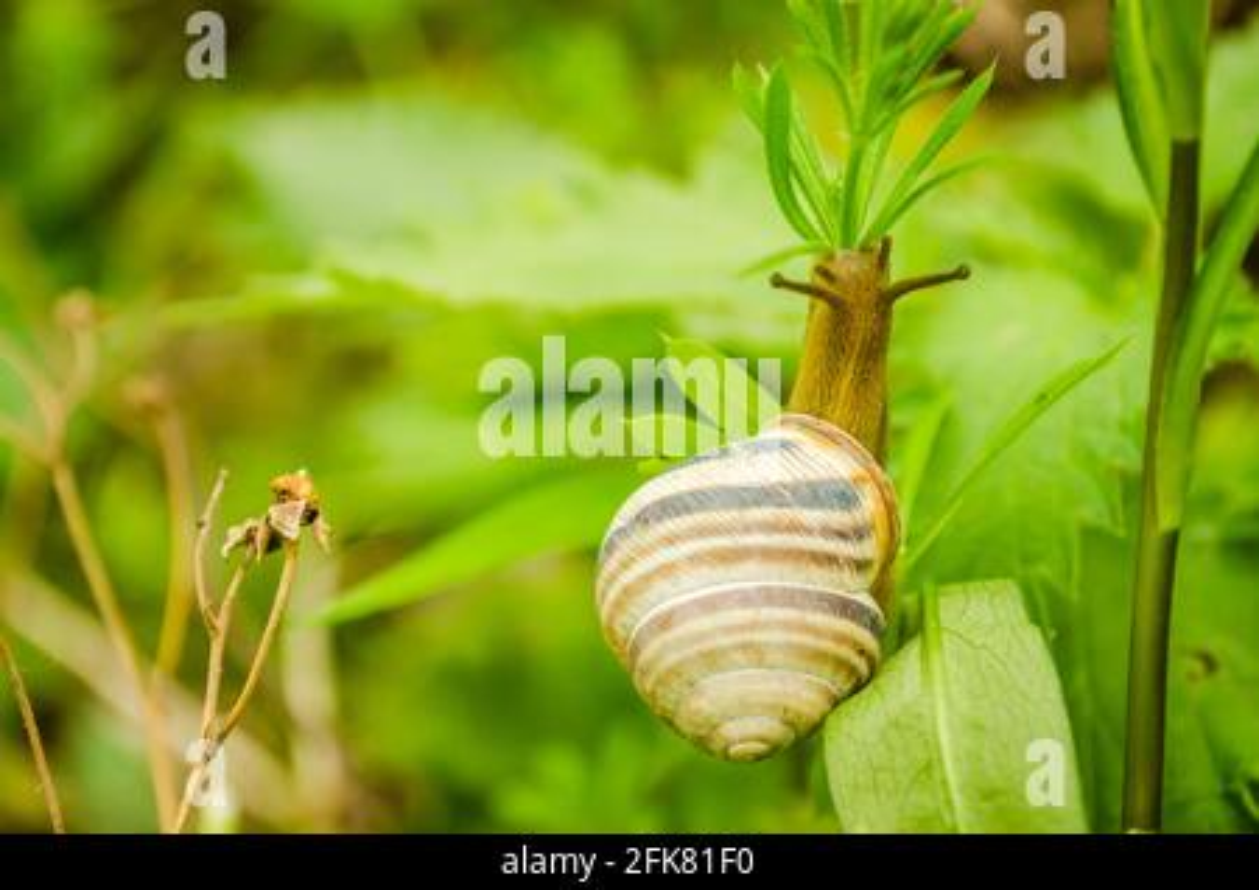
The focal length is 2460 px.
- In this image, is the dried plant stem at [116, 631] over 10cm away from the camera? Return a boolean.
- True
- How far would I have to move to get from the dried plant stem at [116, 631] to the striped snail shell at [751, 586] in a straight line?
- roughly 5.6cm
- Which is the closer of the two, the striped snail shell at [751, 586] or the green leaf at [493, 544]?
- The striped snail shell, by the look of it.
